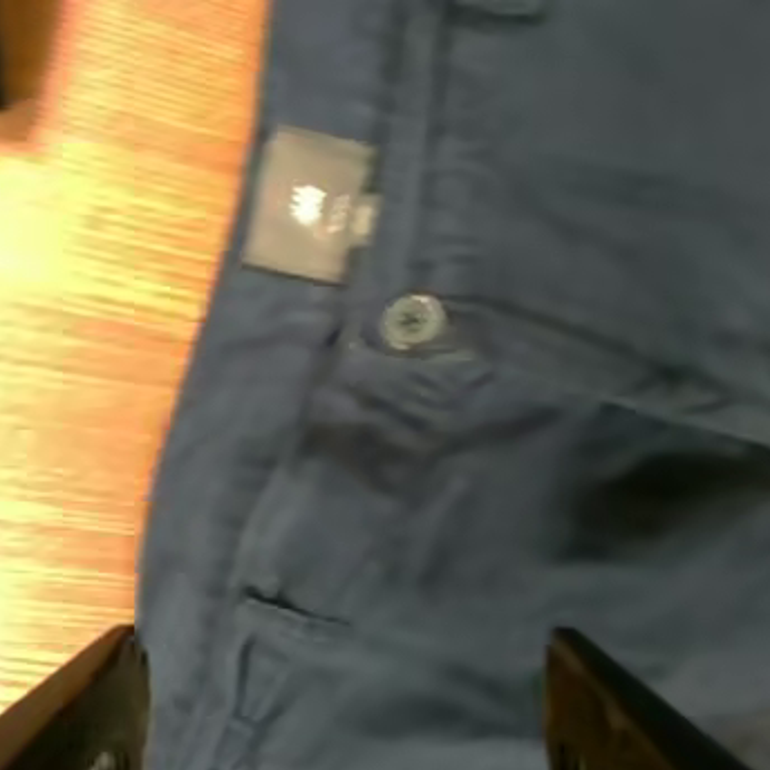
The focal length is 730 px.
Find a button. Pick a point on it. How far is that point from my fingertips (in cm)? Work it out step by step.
Where the fingertips would meet: pixel (343, 662), depth ≈ 9.5 cm
Button: pixel (417, 321), depth ≈ 23.6 cm
Forward = object depth - fingertip depth = 23.6 - 9.5 = 14.1 cm
Right of the fingertips ≈ 2.2 cm
Down from the fingertips ≈ -6.1 cm
Straight-line distance = √(forward² + right² + down²) = √(14.1² + 2.2² + (-6.1)²) = 15.5 cm
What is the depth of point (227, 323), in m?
0.227
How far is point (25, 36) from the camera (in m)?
0.198
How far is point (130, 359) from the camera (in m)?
0.225
